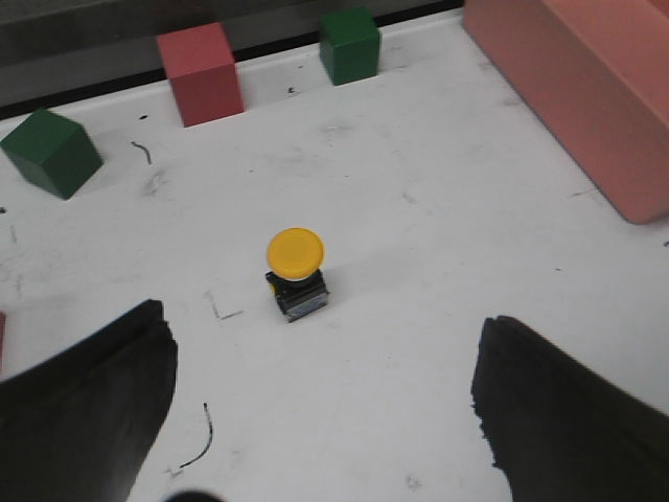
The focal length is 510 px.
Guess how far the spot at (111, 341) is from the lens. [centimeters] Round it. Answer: Approximately 9 centimeters.
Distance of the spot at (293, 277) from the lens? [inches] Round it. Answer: That's 13 inches.
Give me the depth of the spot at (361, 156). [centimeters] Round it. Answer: That's 48 centimeters.
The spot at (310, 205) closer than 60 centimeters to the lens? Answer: Yes.
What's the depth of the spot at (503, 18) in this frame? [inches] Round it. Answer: About 20 inches.
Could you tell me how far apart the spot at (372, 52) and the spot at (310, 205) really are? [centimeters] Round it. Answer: Best guess: 17 centimeters.
